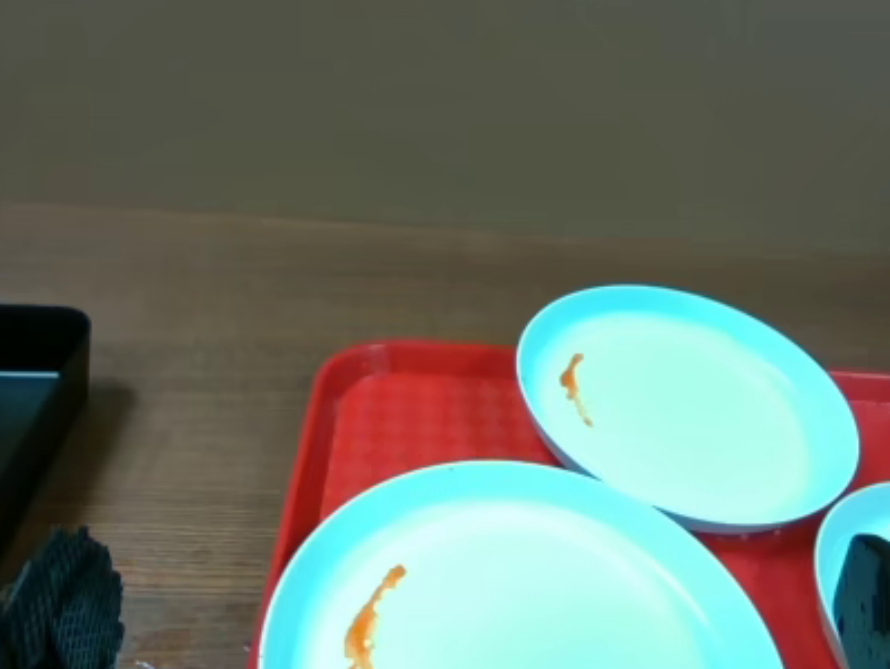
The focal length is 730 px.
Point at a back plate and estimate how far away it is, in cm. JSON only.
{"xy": [689, 401], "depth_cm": 42.3}
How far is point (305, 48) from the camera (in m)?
0.55
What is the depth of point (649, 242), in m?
0.65
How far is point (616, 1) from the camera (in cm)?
55.0
